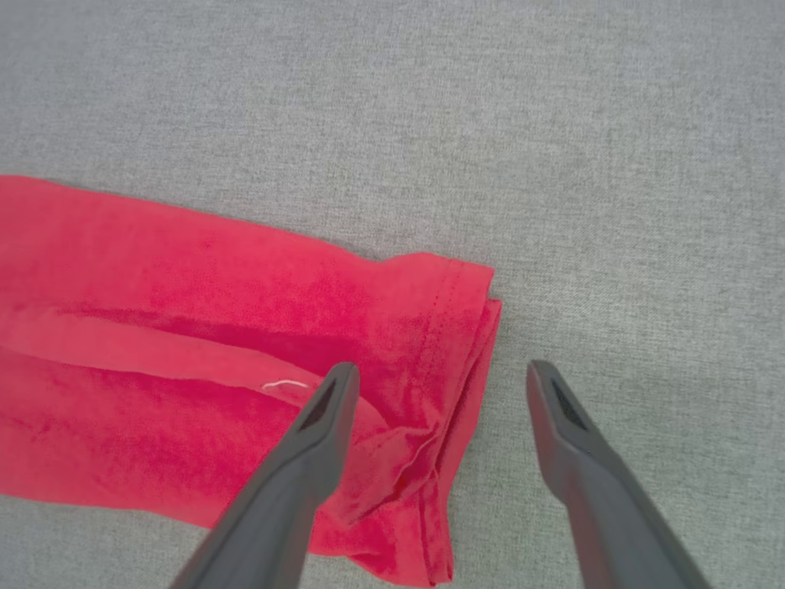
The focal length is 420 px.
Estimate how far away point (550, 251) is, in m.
0.172
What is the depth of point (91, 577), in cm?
18.2
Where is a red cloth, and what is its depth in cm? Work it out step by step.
Location: (170, 318)
Opposite edges: (148, 510), (204, 214)
Apparent span = √((204 - 148)² + (510 - 214)²) = 301 px
Real span ≈ 12.4 cm
Distance from the camera = focal length · real span / apparent span = 420 · 12.4 / 301 = 17.3 cm
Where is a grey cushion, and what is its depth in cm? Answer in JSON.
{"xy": [692, 158], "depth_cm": 17.4}
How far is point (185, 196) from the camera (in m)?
0.196
